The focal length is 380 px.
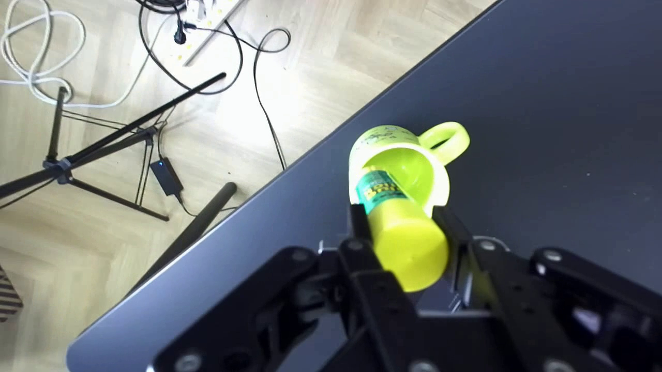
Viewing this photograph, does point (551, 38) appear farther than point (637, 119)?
No

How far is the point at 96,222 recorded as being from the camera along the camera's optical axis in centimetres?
132.1

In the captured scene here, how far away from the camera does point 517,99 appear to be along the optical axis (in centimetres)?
39.4

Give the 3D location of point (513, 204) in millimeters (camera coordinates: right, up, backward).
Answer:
(206, -19, -434)

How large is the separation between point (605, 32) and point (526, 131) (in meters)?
0.115

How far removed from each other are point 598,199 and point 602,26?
7.26 inches

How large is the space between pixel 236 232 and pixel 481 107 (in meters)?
0.312

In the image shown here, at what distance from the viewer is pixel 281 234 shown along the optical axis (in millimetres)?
455

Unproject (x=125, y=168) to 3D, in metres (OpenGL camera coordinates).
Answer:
(-0.677, 0.066, -1.239)

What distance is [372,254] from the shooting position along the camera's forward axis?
123 mm

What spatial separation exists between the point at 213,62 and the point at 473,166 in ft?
3.055

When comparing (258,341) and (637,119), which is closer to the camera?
(258,341)

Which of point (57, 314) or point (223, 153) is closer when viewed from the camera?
point (223, 153)

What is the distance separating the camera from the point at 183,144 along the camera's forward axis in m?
1.208

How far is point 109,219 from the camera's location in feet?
4.321

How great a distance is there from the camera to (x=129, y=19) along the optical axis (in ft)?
3.571

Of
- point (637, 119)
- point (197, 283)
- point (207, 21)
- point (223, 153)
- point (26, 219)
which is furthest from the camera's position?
point (26, 219)

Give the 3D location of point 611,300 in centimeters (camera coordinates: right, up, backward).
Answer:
(7.4, -3.0, -10.1)

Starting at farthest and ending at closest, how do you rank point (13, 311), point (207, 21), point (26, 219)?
point (13, 311) > point (26, 219) > point (207, 21)

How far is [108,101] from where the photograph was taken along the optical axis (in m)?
1.169

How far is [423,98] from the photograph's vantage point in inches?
15.62

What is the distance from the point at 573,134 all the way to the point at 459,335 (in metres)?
0.400

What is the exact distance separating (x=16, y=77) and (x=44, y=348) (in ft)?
3.451
